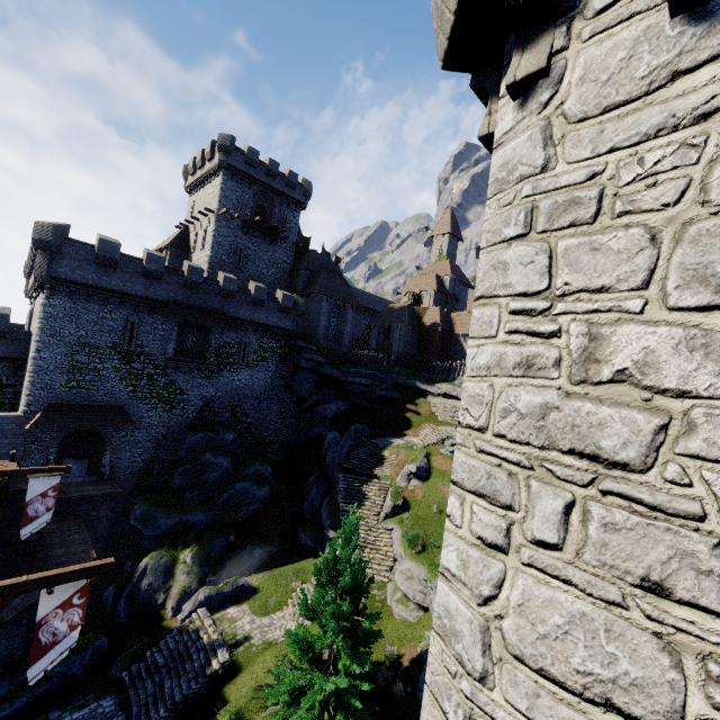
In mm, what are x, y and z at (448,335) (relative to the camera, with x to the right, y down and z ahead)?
(11576, -3170, 47188)

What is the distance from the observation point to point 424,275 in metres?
54.0

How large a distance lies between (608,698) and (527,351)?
2019 mm

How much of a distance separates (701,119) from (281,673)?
1779 cm

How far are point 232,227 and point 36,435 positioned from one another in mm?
25091

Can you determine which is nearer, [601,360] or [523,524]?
[601,360]

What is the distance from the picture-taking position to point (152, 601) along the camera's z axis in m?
22.3

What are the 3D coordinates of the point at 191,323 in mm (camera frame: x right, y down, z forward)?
(-13804, -3001, 29547)

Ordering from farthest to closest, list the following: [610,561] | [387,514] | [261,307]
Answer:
[261,307], [387,514], [610,561]

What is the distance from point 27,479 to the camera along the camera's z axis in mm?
22953

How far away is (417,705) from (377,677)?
5.83ft

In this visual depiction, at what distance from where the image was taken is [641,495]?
200 cm

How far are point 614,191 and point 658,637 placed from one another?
2553 millimetres

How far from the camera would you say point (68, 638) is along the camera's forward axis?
10.2 metres

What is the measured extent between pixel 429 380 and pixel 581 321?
37985 mm

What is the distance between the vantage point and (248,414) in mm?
34281

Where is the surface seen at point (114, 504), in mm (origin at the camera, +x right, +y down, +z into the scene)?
(-18799, 11056, 27531)

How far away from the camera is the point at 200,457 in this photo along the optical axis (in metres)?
28.7

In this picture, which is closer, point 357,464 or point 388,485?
point 388,485

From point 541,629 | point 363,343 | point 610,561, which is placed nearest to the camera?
point 610,561

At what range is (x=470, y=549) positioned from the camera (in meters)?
2.70

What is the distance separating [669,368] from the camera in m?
1.99

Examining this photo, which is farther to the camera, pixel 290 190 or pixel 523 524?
pixel 290 190
